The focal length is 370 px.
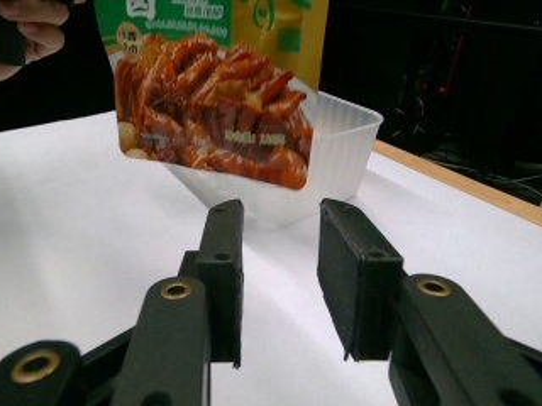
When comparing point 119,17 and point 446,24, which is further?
point 446,24

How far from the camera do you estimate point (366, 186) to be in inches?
17.14

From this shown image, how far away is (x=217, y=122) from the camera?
0.849ft

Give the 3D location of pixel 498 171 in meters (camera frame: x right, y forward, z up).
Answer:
(1.102, 1.840, 0.152)

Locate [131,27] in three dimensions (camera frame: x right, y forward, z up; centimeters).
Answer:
(-9.6, 24.6, 12.0)

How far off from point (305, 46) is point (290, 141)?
6.1cm

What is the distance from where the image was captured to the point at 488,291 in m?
0.306

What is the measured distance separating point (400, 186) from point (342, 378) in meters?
0.263

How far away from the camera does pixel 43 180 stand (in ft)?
1.370

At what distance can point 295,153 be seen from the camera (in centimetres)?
25.7

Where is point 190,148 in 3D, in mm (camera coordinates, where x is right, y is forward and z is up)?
(-61, 277, 42)

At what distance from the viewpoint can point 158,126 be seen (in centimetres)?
27.6

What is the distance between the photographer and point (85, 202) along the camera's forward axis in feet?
1.265

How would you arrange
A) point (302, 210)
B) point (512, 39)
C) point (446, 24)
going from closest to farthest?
point (302, 210), point (512, 39), point (446, 24)

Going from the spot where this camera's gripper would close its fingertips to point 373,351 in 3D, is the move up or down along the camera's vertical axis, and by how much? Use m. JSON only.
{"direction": "down", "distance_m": 0.025}

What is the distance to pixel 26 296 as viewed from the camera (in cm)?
27.7

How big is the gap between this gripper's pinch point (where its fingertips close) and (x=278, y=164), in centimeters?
15.4

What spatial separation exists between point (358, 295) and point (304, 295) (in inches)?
8.82

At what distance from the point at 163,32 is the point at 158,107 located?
5.2cm

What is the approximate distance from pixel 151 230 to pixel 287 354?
0.180m

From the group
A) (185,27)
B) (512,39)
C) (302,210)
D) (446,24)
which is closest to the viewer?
(185,27)

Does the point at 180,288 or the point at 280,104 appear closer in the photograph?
the point at 180,288

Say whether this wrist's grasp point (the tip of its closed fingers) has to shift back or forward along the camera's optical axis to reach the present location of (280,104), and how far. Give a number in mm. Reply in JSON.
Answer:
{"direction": "forward", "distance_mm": 131}

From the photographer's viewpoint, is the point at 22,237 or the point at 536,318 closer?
the point at 536,318

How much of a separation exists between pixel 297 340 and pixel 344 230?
0.194m

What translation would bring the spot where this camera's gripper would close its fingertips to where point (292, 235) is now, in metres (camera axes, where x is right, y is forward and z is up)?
(0.017, 0.242, -0.025)

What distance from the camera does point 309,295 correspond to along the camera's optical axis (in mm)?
294
